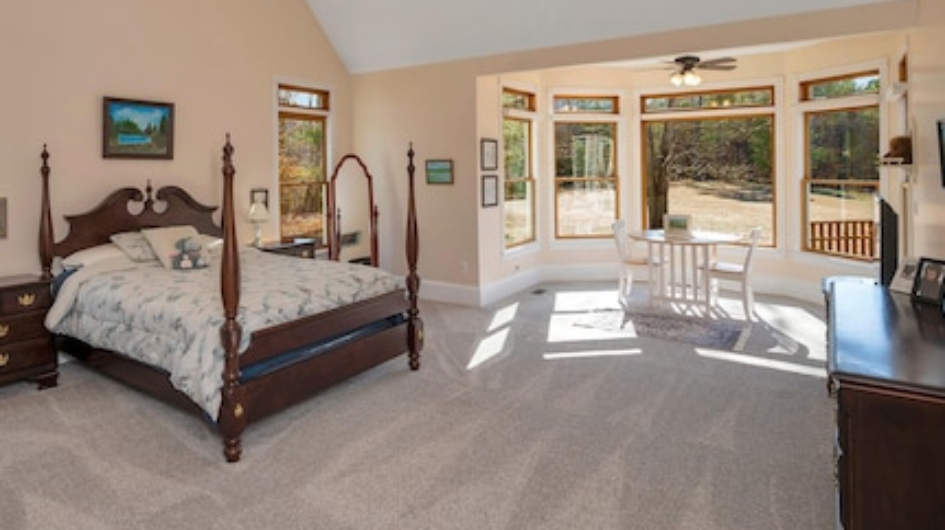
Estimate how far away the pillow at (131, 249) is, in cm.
462.9
